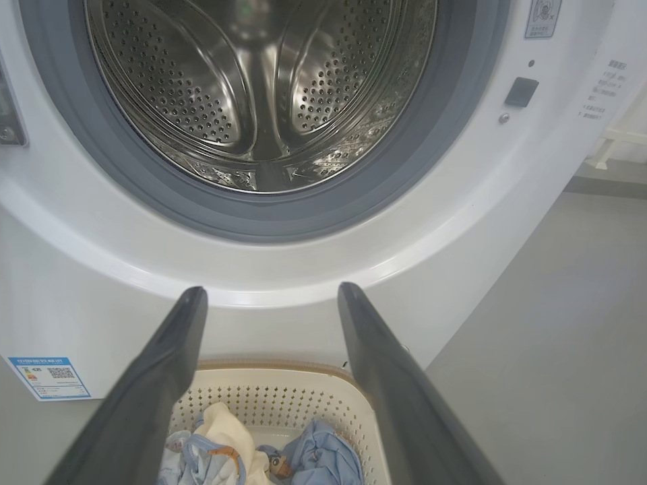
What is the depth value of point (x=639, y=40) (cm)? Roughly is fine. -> 27 cm
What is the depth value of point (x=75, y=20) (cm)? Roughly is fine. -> 18 cm
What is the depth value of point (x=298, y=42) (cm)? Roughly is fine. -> 49 cm
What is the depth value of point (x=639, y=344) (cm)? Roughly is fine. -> 78 cm
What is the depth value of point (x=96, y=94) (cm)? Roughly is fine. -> 21 cm
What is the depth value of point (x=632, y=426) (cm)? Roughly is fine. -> 61 cm
